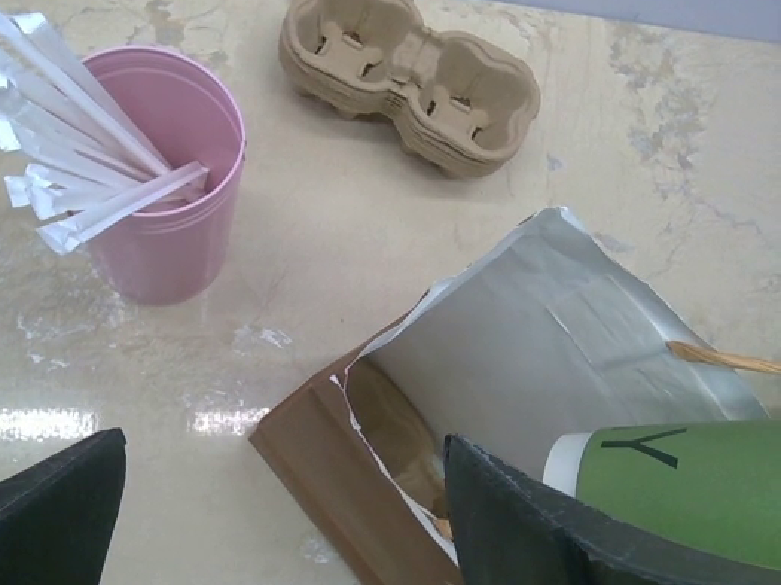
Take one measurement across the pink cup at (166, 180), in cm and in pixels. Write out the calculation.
True size ≈ 17.5 cm
Opposite edges: (164, 49), (168, 303)
Size in pixels = √((168 − 164)² + (303 − 49)²) = 254 px
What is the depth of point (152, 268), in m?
0.37
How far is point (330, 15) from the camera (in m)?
0.48
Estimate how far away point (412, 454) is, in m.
0.43
